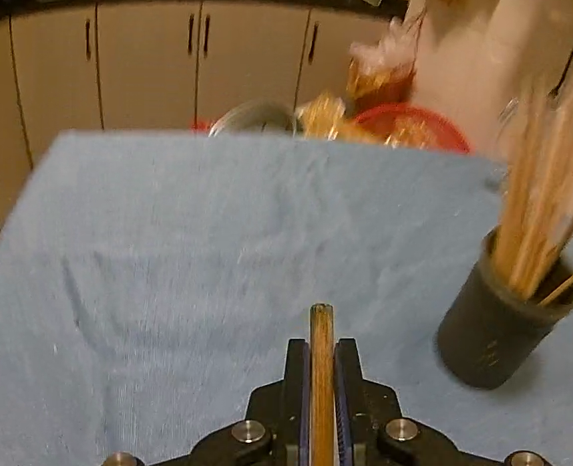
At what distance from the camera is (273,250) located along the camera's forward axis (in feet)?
1.192

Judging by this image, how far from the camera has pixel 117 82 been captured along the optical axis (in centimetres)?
132.4

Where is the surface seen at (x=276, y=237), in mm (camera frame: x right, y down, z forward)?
(-9, 4, 378)

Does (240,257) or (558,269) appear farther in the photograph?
(240,257)

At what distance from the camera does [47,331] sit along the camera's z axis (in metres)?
0.263

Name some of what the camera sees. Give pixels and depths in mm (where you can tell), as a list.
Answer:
- holder (505, 328): 232 mm
- blue cloth (183, 267): 334 mm
- wooden chopstick (321, 454)

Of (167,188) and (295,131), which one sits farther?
(295,131)

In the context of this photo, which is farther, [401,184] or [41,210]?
[401,184]

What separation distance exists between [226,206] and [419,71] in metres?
1.050

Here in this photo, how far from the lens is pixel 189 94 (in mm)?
1402

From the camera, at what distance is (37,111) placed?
1332 mm

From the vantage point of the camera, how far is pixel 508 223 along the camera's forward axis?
264mm

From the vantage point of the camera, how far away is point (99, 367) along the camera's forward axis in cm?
25.1

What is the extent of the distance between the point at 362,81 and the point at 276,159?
2.831ft

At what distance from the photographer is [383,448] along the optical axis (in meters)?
0.075

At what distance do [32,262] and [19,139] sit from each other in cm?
138.0

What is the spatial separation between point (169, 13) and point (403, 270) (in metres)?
1.230

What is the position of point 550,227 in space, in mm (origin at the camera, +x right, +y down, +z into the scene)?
(191, -5, 255)
